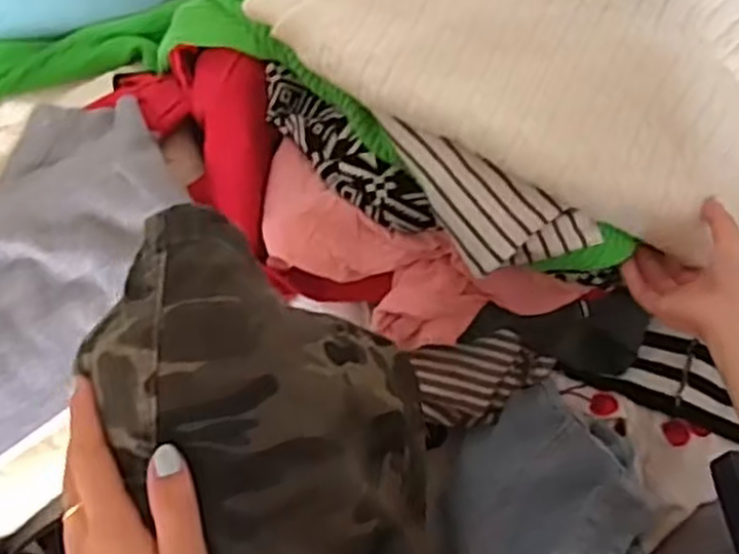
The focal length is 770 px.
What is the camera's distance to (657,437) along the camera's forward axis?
2.283 feet

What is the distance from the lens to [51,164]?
2.406 feet

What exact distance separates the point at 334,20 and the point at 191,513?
0.361 metres

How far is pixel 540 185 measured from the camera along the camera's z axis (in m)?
0.541

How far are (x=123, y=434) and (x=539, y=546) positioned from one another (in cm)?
41.0

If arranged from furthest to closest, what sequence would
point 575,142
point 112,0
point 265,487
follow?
1. point 112,0
2. point 575,142
3. point 265,487

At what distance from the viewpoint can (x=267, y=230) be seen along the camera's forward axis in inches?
26.19

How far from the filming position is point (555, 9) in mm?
551

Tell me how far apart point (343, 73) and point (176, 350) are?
0.265 meters

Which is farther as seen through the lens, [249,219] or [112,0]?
[112,0]

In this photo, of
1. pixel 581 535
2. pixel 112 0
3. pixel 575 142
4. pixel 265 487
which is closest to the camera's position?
pixel 265 487

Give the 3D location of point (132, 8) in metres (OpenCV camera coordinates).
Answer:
(-0.262, -0.303, 0.856)

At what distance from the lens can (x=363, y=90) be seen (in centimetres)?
54.9

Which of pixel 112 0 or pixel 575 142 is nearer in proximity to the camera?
pixel 575 142

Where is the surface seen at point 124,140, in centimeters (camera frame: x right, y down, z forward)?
(-22.2, -12.8, 70.9)

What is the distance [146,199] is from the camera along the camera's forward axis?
66.8 centimetres

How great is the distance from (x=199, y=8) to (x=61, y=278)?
0.268 metres

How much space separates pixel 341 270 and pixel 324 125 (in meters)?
0.127

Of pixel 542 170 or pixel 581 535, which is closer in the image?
pixel 542 170

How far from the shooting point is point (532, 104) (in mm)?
526

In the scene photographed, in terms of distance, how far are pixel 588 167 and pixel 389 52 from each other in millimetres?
166

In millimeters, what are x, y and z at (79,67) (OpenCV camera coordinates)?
(-316, -233, 849)

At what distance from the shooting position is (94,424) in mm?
391
